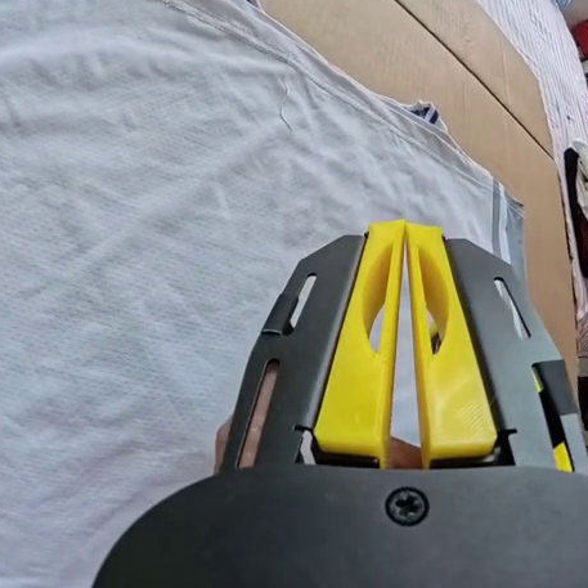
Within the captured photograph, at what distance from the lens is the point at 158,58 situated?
0.643ft

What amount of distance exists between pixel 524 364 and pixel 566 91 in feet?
4.160

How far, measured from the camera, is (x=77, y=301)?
17.3 cm

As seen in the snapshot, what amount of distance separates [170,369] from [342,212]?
0.157 metres

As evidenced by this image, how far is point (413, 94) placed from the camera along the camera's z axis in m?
0.339

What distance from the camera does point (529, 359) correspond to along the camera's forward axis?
0.226 ft

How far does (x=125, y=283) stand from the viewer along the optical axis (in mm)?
186

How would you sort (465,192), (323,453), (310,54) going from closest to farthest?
(323,453) → (310,54) → (465,192)

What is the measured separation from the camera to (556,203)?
52.3cm

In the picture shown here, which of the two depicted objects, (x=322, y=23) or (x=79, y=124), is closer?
(x=79, y=124)

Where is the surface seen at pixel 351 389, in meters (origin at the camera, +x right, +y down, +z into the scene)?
(0.011, 0.020, 0.075)

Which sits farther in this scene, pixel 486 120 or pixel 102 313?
pixel 486 120

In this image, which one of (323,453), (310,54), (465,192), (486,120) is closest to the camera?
(323,453)

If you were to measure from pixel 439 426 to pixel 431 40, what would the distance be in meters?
0.502

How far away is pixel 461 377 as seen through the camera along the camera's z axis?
0.232ft

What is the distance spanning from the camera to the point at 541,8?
0.876m

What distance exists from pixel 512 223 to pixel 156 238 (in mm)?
404

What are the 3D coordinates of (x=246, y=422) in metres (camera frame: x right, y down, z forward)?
(-0.011, 0.027, 0.076)

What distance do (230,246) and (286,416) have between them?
0.157 m

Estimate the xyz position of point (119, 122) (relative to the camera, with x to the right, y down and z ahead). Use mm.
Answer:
(-106, -91, 186)

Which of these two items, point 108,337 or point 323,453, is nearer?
point 323,453

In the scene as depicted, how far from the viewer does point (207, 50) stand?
211mm

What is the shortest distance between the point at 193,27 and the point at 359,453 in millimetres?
266
